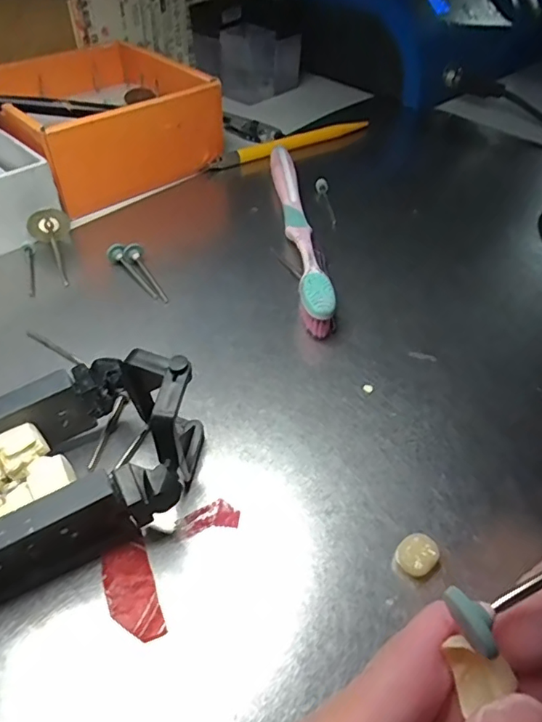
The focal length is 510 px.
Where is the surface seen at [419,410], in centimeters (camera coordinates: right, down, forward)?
(5.8, 1.9, 20.2)

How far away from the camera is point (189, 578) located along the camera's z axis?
0.155 meters

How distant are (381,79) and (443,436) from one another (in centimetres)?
36.0

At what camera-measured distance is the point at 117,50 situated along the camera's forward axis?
14.91 inches

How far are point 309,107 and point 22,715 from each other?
1.672ft

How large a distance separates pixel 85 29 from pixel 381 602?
0.413 meters

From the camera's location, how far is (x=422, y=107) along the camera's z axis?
42.1cm

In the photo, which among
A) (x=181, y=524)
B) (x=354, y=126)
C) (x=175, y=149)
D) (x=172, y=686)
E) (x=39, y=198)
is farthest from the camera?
(x=354, y=126)

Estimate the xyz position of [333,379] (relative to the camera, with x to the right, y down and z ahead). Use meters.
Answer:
(0.026, 0.008, 0.212)

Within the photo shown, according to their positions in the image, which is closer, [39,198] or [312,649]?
[312,649]

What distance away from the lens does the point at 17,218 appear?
0.270 meters

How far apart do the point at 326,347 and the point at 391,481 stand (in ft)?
0.221

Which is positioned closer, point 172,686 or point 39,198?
point 172,686

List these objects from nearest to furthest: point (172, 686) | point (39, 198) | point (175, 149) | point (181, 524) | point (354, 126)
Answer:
point (172, 686) < point (181, 524) < point (39, 198) < point (175, 149) < point (354, 126)

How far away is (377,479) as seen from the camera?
0.180 meters

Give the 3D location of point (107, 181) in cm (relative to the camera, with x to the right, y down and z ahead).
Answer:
(-9.5, -10.4, 29.9)

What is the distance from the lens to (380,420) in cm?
19.8

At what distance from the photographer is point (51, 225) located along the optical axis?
276mm

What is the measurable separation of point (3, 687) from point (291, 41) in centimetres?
47.1

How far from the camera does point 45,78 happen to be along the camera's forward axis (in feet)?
1.146

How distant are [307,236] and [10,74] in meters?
0.234

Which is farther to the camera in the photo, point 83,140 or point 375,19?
point 375,19

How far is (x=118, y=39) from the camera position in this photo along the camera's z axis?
38.9cm
